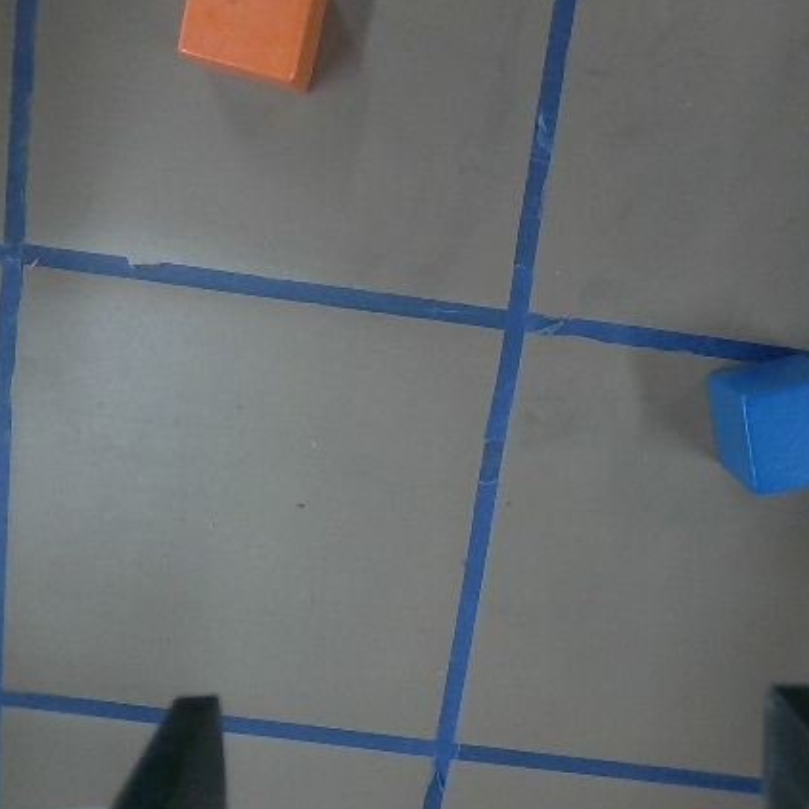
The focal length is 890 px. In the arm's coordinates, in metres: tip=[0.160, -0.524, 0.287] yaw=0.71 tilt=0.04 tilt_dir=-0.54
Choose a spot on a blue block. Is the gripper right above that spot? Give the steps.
Blue block: pixel (783, 413)
Going straight down, the gripper lands at: (439, 418)
Gap right in the image ≈ 0.152 m
Gap up in the image ≈ 0.008 m
Image right, in the arm's axes = (cos(yaw), sin(yaw)) = (cos(0.71), sin(0.71)) = (0.758, 0.652)
Image up, in the arm's axes = (-sin(yaw), cos(yaw)) = (-0.652, 0.758)
Move = gap right × image right + gap up × image up = 0.152 × (0.758, 0.652) + 0.008 × (-0.652, 0.758) = (0.110, 0.105) m
Goal = tip + move = (0.160, -0.524) + (0.110, 0.105) = (0.270, -0.419) m
Distance to move = √(0.110² + 0.105²) = 0.152 m
Lined up (within 0.02 m)? 0.152 ≥ 0.02, so no
